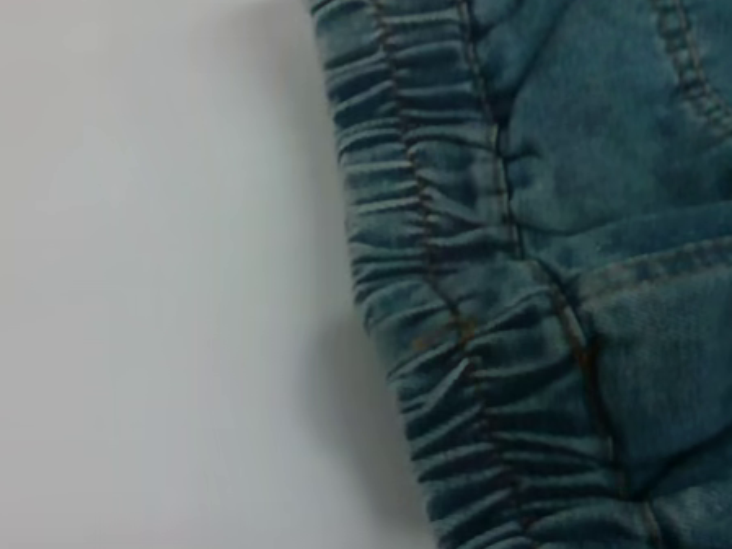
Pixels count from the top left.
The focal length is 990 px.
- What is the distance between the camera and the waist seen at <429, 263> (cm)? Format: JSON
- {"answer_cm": 25.8}
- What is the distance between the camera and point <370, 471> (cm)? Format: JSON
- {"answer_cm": 24.3}
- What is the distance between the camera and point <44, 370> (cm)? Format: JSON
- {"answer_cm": 26.2}
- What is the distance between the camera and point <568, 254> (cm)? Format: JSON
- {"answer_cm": 24.9}
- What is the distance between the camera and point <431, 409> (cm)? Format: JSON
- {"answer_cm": 23.8}
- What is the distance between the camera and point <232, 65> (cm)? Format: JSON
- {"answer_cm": 30.1}
